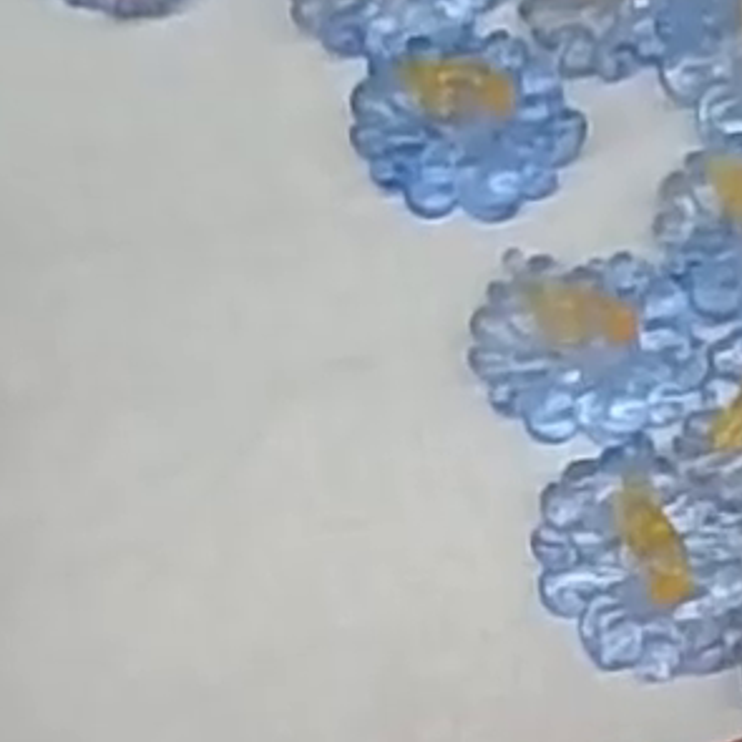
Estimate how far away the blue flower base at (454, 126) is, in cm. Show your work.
Edge pixels: (351, 126), (585, 126)
Physical span ~ 3.9 cm
Apparent span = 585 - 351 = 234 px
Focal length ~ 1650 px
Depth = focal length * physical span / apparent span = 1650 * 3.9 / 234 = 27.5 cm
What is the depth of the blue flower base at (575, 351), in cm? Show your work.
Edge pixels: (470, 346), (709, 346)
Physical span ~ 3.9 cm
Apparent span = 709 - 470 = 239 px
Depth = focal length * physical span / apparent span = 1650 * 3.9 / 239 = 26.9 cm
